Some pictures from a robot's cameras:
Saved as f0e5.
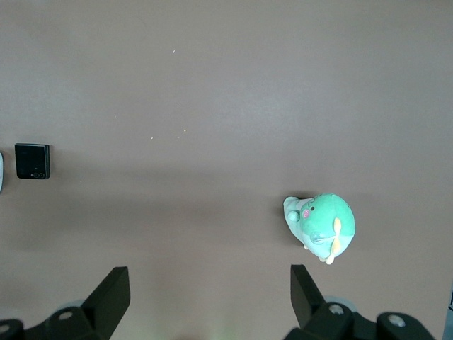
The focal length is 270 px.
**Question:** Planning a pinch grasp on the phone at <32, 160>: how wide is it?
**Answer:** About 80 mm

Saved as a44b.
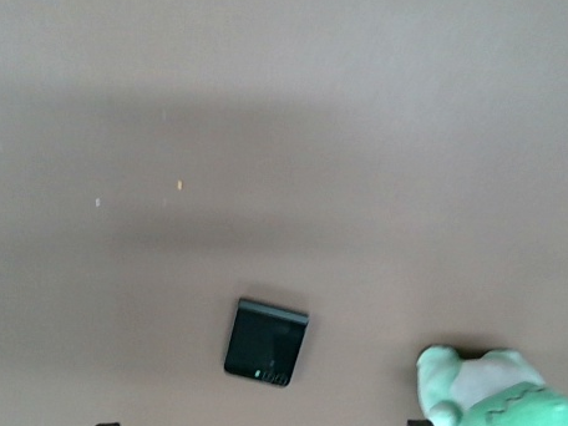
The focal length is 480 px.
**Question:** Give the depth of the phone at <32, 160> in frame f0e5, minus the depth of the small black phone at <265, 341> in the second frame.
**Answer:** 161 mm

